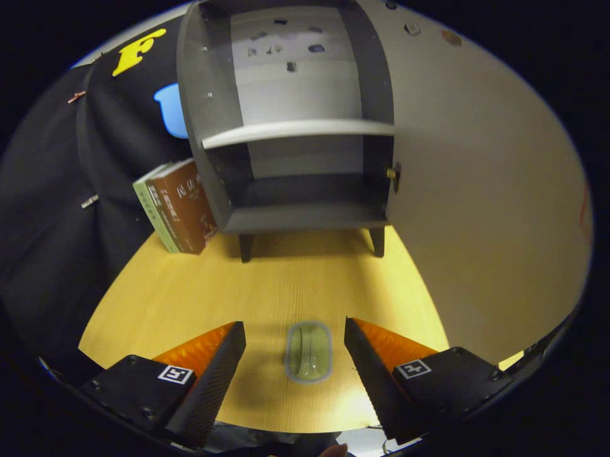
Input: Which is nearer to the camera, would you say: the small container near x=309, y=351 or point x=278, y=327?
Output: small container near x=309, y=351
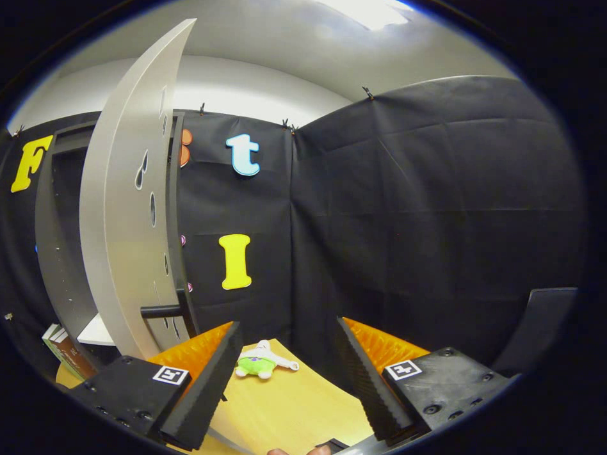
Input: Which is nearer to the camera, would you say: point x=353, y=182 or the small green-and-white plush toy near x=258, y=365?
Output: small green-and-white plush toy near x=258, y=365
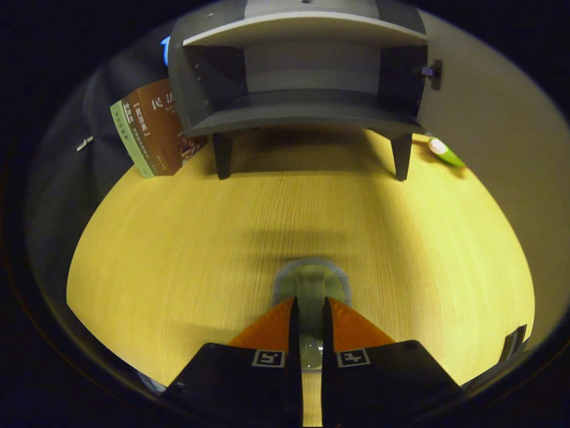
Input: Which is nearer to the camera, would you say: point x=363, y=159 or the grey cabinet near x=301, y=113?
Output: grey cabinet near x=301, y=113
